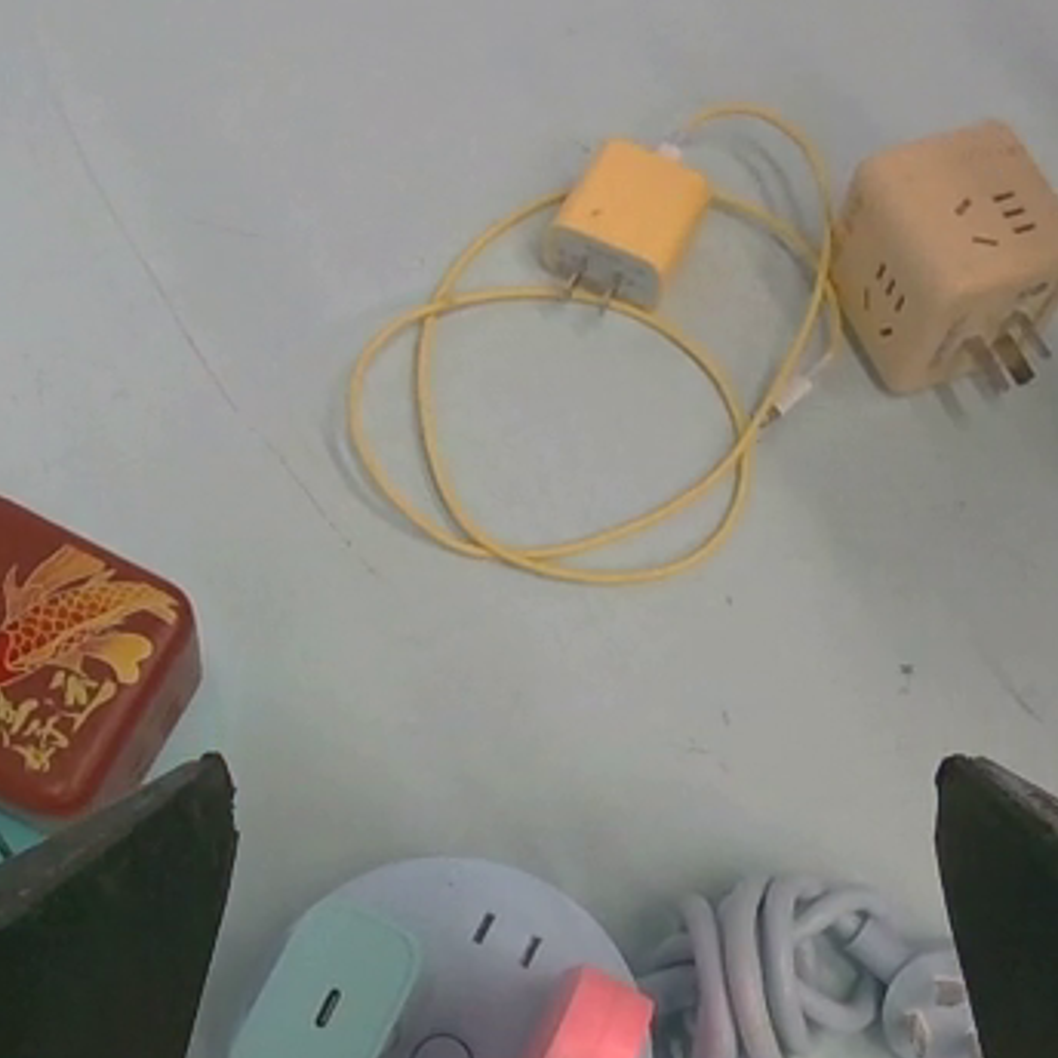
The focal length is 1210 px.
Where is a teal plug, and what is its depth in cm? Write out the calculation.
Location: (321, 1022)
Edges: (268, 982), (389, 1044)
Size in pixels = √((389 - 268)² + (1044 - 982)²) = 136 px
True size ≈ 2.8 cm
Distance from the camera = focal length · true size / size in pixels = 1210 · 2.8 / 136 = 24.9 cm
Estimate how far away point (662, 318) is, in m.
0.402
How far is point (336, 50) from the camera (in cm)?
43.5
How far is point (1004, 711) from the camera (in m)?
0.360
